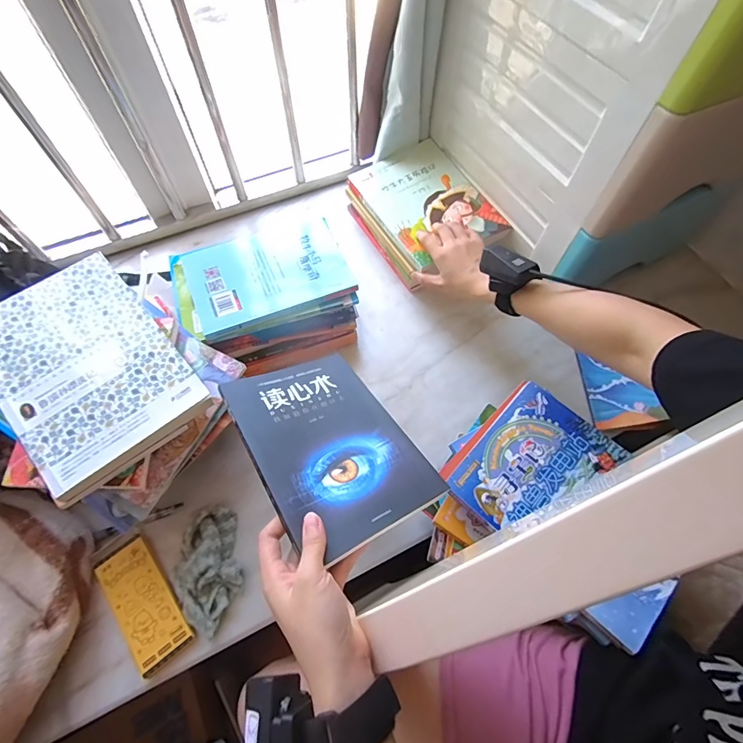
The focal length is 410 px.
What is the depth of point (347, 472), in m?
0.395
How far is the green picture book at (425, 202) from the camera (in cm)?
66.6
